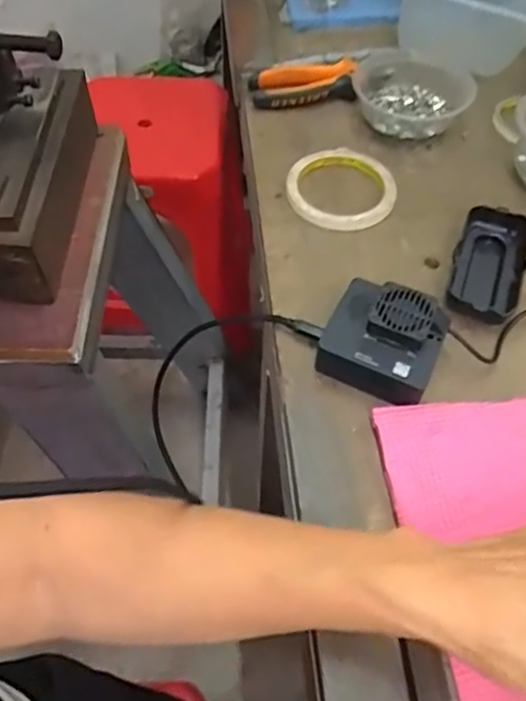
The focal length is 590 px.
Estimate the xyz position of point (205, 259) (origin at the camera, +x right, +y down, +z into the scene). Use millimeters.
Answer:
(-109, -172, 1105)

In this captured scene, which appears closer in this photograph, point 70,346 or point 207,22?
point 70,346

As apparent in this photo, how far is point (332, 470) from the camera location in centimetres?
40.8

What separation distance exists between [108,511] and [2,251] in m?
0.246

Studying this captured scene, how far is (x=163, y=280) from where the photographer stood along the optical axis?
88.0 cm

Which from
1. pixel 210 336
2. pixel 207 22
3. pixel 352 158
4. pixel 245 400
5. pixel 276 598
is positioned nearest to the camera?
pixel 276 598

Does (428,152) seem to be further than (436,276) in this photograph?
Yes

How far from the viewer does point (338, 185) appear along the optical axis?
546 millimetres

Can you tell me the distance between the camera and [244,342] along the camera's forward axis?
109.5cm

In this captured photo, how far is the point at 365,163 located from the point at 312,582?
0.394 metres

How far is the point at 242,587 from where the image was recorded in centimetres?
29.4

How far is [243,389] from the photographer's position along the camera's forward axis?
1.151 meters

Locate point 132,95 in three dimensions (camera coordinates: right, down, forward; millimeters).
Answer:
(-219, -427, 955)

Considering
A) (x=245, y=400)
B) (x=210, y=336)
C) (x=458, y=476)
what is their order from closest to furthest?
1. (x=458, y=476)
2. (x=210, y=336)
3. (x=245, y=400)

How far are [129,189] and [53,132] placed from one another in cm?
18.6

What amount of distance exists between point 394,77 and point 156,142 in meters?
0.542

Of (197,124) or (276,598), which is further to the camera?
(197,124)

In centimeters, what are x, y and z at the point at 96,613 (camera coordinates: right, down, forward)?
(-8.4, 13.2, 30.9)

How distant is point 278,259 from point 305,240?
32 mm

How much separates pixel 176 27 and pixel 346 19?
2.809 feet

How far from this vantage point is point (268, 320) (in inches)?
18.27

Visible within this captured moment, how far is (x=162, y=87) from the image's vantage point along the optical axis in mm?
979

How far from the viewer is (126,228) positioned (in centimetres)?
73.8
